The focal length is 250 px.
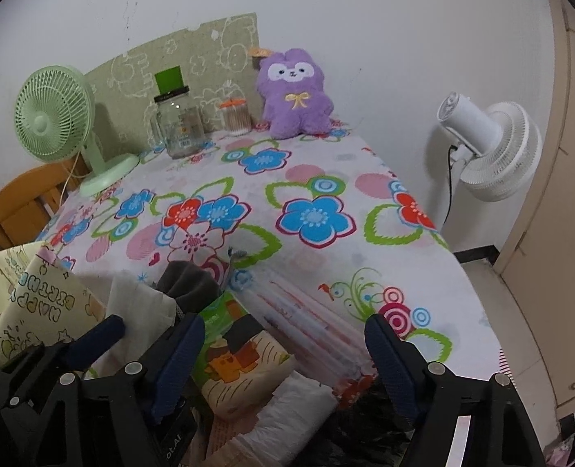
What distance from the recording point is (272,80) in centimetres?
42.6

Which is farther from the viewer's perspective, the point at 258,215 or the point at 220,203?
the point at 220,203

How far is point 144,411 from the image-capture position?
0.166 feet

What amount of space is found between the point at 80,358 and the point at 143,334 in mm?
47

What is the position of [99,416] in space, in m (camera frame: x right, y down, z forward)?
(-0.066, 0.062, 0.051)

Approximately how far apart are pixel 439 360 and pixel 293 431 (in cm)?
10.8

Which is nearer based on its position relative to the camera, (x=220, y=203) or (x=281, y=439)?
(x=281, y=439)

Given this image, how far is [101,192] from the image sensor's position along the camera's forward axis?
432 millimetres

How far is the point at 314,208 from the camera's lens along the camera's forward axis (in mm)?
274

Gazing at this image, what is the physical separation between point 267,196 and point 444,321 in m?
0.233

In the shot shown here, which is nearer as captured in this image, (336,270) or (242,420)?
(242,420)

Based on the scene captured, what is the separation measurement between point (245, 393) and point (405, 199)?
0.262 metres

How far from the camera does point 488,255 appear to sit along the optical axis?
1.012 m

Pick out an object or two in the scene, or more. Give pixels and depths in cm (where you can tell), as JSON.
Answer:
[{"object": "green cartoon-printed packet", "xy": [237, 338], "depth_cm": 13.4}, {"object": "white floor fan", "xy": [490, 150]}]

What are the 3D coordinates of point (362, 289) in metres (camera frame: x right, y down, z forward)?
(0.059, 0.043, 0.189)

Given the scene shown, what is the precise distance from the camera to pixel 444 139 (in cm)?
62.0

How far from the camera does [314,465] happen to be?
0.083 meters

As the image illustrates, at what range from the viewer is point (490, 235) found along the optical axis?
0.925 metres
